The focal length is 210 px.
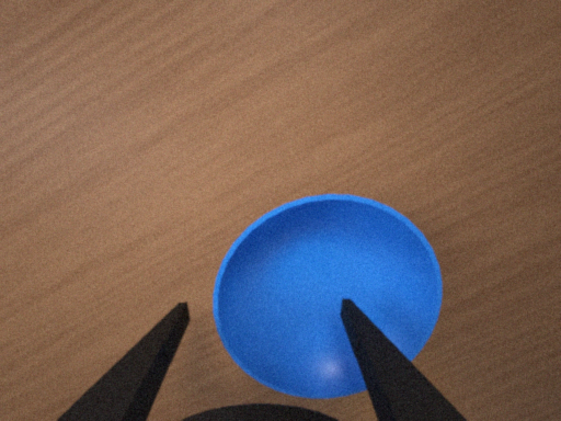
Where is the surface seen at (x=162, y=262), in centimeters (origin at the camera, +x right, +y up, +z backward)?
(-8.8, -3.9, -15.8)

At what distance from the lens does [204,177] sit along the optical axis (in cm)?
14.6

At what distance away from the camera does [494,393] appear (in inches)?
7.56

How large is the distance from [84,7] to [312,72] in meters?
0.14

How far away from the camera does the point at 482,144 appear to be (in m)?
0.14

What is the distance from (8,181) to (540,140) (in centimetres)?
36.5

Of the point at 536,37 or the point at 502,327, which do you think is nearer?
the point at 536,37

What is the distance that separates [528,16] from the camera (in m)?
0.13

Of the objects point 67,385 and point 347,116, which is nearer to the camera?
point 347,116

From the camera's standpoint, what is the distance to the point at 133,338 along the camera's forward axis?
171mm

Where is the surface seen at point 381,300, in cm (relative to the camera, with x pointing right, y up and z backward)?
(7.6, -6.8, -15.9)

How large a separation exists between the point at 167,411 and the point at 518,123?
1.168 ft

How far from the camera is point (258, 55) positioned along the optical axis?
0.13 meters

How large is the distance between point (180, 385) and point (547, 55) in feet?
1.18

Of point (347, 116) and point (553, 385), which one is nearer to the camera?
point (347, 116)

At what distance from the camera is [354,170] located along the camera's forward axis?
14.7 centimetres

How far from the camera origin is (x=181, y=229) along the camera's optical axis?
0.15 meters

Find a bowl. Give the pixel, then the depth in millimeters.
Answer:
(308, 283), 160 millimeters
